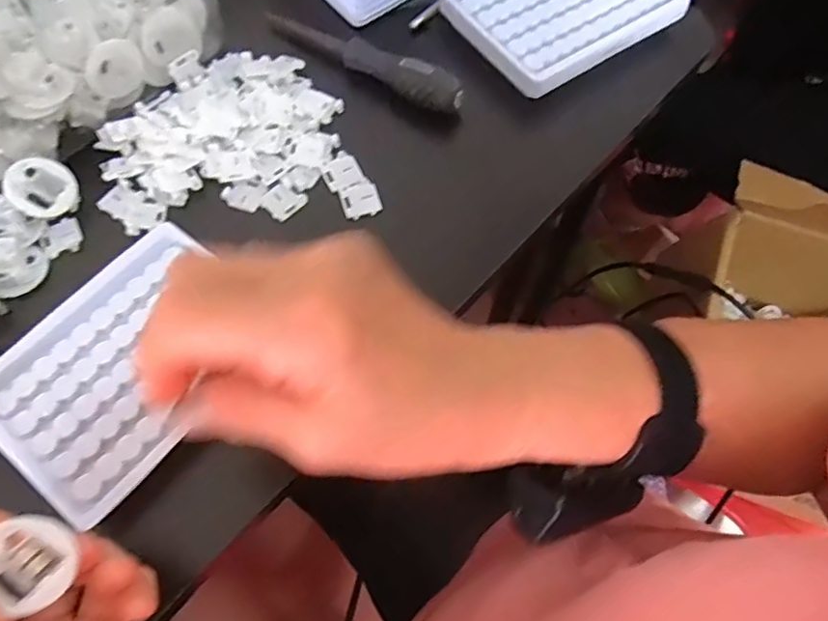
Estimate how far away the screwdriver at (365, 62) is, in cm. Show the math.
Opposite edges: (267, 19), (462, 103)
Real size parallel to the image plane ≈ 12.9 cm
Size in pixels = √((462 - 267)² + (103 - 19)²) = 212 px
Focal length ≈ 590 px
Distance = focal length · real size / size in pixels = 590 · 12.9 / 212 = 35.9 cm
